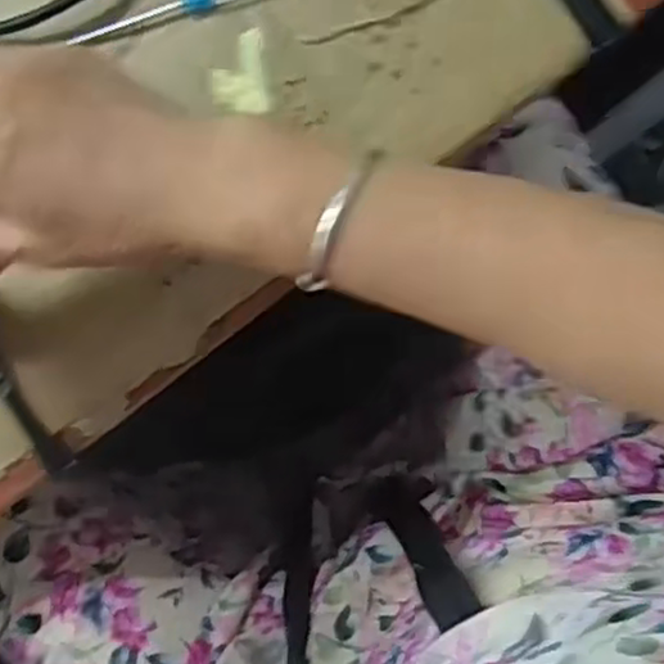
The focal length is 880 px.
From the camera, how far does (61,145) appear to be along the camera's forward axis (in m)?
0.297

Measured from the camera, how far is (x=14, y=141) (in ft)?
0.962

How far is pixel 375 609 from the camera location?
485 millimetres

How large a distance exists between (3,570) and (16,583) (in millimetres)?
10

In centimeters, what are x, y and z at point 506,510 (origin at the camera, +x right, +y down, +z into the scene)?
(9.7, 9.9, 48.3)

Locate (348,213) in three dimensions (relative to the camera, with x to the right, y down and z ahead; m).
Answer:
(0.006, -0.040, 0.305)

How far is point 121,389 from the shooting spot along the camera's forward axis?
0.421m

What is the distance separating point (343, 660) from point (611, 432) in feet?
0.603

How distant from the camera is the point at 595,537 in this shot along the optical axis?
1.345 feet

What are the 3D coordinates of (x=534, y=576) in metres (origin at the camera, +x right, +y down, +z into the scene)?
(0.093, 0.112, 0.397)

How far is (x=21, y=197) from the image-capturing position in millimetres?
297

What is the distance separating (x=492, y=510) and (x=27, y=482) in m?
0.248

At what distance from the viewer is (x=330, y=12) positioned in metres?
0.410

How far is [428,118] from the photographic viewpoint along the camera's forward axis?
404 millimetres

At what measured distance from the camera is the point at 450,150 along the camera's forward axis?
0.404 m
